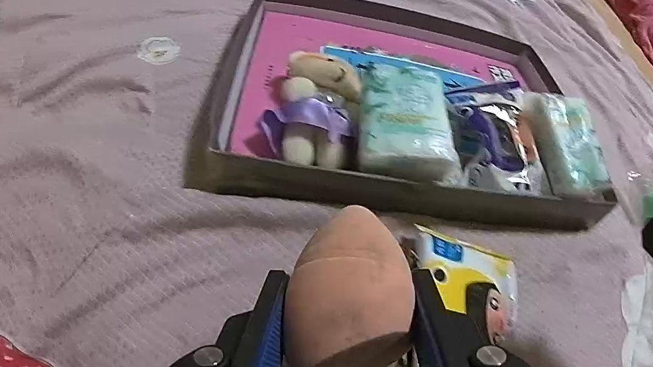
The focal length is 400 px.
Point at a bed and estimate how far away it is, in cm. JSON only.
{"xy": [54, 129], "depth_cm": 21.6}
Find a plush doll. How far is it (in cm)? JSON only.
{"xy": [314, 113], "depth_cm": 23.3}
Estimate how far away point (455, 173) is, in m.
0.24
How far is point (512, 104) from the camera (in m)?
0.28
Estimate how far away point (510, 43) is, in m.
0.40
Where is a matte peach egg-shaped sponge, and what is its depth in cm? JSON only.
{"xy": [350, 302], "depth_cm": 9.4}
